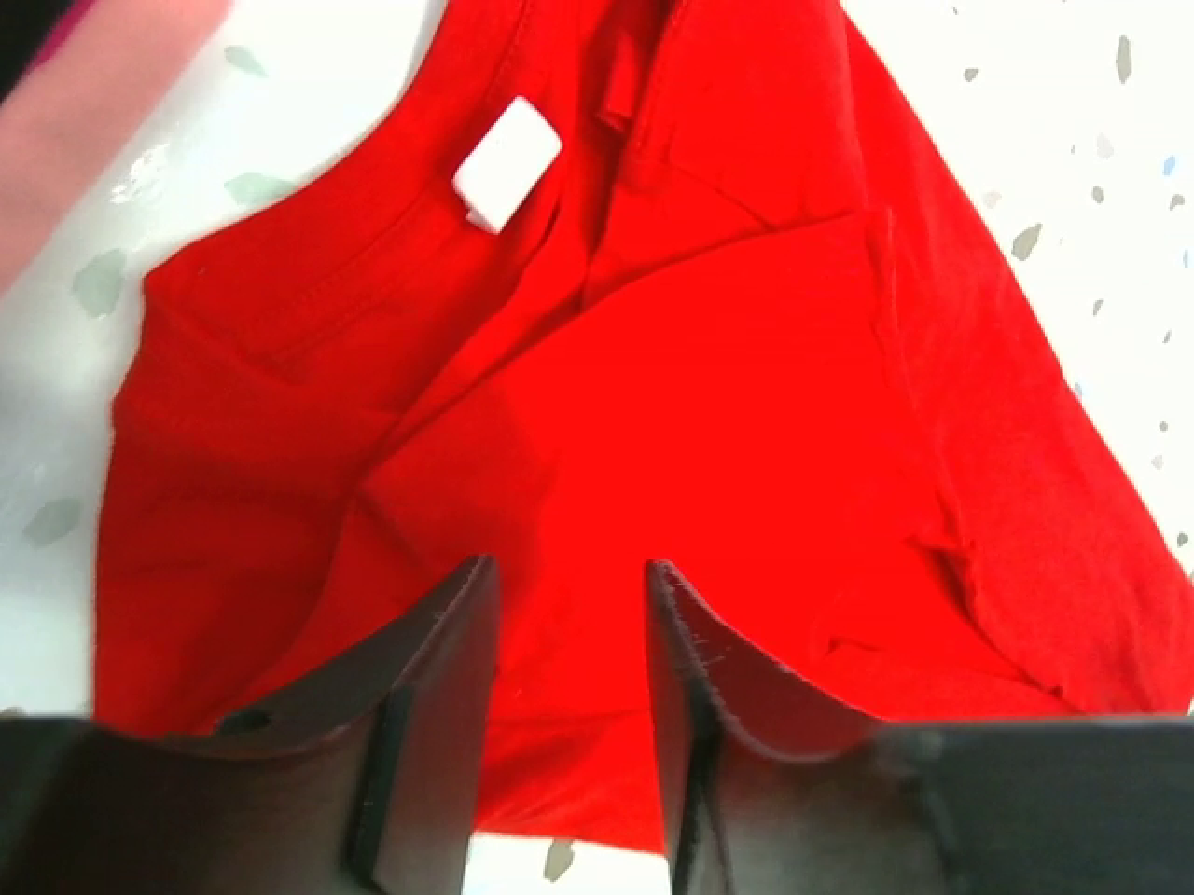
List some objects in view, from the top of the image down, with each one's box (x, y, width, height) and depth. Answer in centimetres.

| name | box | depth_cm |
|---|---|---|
| red cloth | [97, 0, 1097, 848] | 19.0 |
| white block | [453, 97, 109, 136] | 16.4 |

